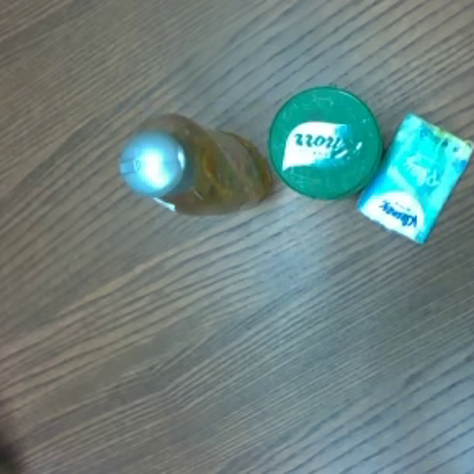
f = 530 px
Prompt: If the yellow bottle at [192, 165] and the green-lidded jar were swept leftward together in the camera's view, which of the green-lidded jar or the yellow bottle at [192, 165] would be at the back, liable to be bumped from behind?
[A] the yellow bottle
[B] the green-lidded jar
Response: [B]

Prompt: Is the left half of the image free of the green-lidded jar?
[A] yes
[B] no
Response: [A]

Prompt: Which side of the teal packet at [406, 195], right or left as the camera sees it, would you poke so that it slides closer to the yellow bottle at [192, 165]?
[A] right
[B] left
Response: [A]

